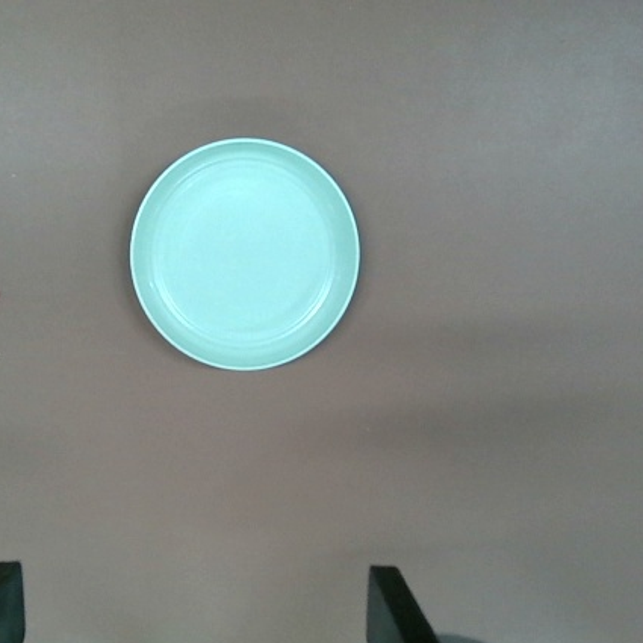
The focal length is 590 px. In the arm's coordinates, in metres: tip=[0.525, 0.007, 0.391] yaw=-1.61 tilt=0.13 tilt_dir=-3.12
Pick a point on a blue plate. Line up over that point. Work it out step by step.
Blue plate: pixel (244, 235)
Where the gripper would land: (219, 328)
Error right in the image ≈ 0.024 m
Error up in the image ≈ 0.084 m
Image right, in the arm's axes = (cos(yaw), sin(yaw)) = (cos(-1.61), sin(-1.61)) = (-0.039, -0.999)
Image up, in the arm's axes = (-sin(yaw), cos(yaw)) = (0.999, -0.039)
Move = error right × image right + error up × image up = 0.024 × (-0.039, -0.999) + 0.084 × (0.999, -0.039) = (0.083, -0.027) m
Goal = tip + move = (0.525, 0.007) + (0.083, -0.027) = (0.608, -0.020) m
Length of the move = √(0.083² + (-0.027)²) = 0.087 m
Lined up before the move (within 0.02 m)? 0.087 ≥ 0.02, so no
